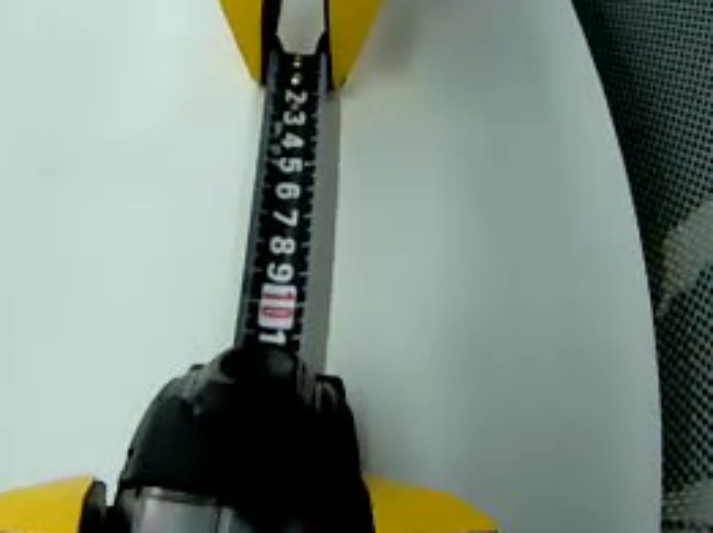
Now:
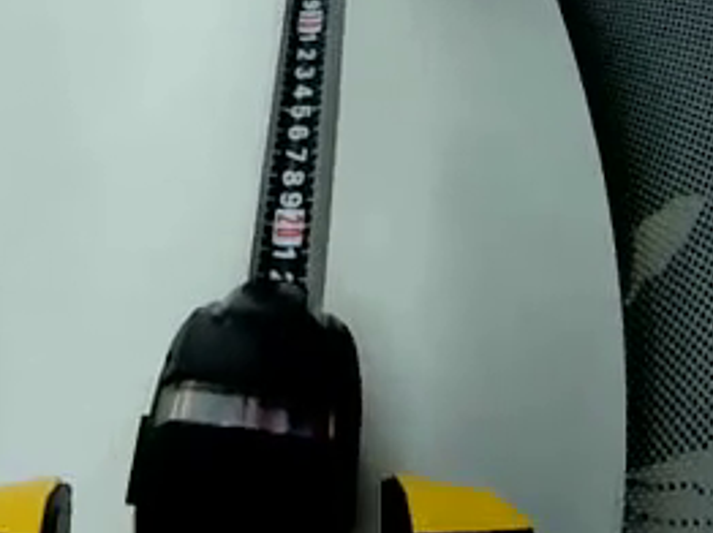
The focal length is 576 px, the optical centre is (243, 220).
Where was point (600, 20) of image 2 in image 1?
[616, 19]
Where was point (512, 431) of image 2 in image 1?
[533, 472]
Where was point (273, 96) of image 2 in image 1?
[267, 119]
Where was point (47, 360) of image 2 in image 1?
[33, 406]
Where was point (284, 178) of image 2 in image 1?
[279, 207]
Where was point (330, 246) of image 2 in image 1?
[331, 279]
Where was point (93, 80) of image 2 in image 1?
[80, 110]
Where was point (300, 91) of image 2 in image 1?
[296, 112]
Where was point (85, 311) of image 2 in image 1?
[71, 354]
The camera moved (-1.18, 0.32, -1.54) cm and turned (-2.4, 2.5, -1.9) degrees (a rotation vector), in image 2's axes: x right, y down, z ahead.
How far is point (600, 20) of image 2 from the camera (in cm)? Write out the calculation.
Match in image 1: (616, 19)
Lens distortion: too large to triangulate
Depth ≈ 27.8 cm
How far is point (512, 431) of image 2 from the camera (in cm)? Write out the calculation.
Match in image 1: (533, 472)
Lens distortion: too large to triangulate
Depth ≈ 18.4 cm
